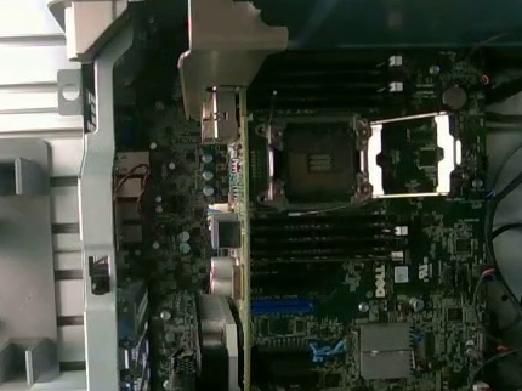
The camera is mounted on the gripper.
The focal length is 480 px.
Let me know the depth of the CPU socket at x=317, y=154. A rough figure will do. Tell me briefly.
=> The range from the camera to the CPU socket at x=317, y=154 is 39 cm.
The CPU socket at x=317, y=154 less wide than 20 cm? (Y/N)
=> Y
